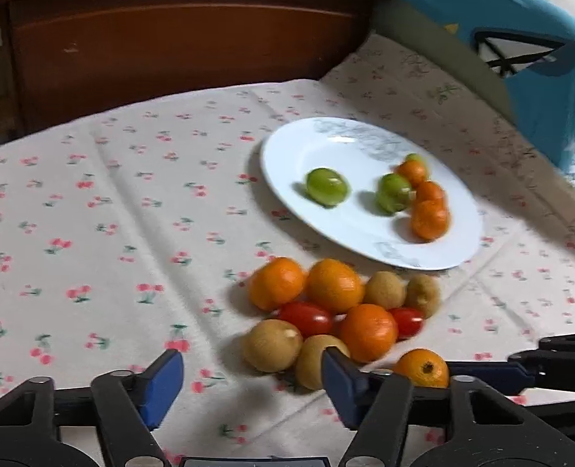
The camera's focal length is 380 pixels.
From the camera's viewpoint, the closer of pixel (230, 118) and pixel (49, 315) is pixel (49, 315).
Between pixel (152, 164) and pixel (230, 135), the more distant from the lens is pixel (230, 135).
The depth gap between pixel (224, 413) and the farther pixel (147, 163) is 12.3cm.
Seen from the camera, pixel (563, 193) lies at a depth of 32.2cm.
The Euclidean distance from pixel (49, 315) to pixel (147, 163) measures 15.2cm.
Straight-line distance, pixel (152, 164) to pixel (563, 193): 40.7cm.
